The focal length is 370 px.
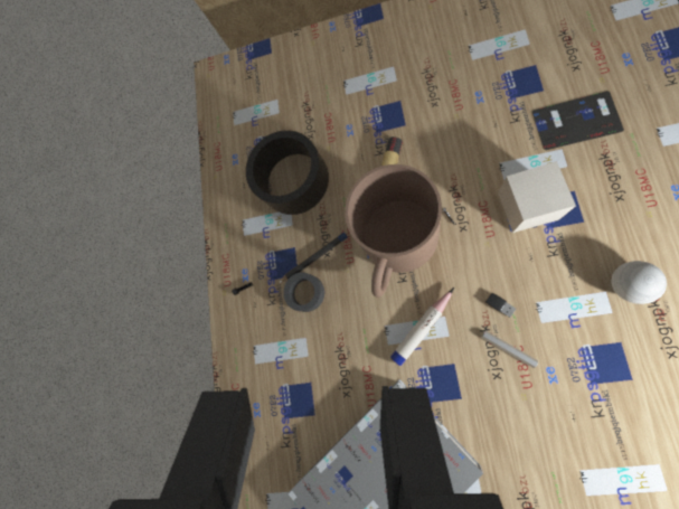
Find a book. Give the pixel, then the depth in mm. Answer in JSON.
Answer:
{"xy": [361, 473], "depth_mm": 389}

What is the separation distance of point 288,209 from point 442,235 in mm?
193

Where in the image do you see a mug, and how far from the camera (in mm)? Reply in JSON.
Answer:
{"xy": [394, 220], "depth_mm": 452}

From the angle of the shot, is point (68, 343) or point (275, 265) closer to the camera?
point (275, 265)

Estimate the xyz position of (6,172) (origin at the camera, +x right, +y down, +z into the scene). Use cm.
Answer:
(-150.6, -37.0, 168.8)

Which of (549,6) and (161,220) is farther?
(161,220)

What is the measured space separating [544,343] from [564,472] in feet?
0.410

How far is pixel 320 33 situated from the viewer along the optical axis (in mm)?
534

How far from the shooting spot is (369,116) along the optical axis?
491mm

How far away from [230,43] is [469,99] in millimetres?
526

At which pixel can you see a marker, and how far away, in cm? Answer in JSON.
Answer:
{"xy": [420, 330], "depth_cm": 41.0}

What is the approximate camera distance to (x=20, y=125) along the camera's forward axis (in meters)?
1.724

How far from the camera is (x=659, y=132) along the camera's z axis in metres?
0.406

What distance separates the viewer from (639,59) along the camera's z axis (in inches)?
16.74

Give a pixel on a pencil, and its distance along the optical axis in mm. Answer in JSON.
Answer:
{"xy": [316, 256], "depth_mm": 462}

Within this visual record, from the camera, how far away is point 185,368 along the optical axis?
130.8 cm

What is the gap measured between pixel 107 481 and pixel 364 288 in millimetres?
1400

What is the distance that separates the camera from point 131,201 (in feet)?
4.912

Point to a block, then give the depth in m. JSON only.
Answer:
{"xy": [535, 197], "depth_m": 0.375}

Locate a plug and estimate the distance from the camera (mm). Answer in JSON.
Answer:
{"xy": [500, 304], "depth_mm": 404}

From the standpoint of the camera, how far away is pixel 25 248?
62.14 inches

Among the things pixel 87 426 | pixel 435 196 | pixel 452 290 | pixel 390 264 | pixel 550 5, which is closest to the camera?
pixel 435 196

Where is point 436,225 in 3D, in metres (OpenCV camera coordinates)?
(0.090, -0.027, 0.339)
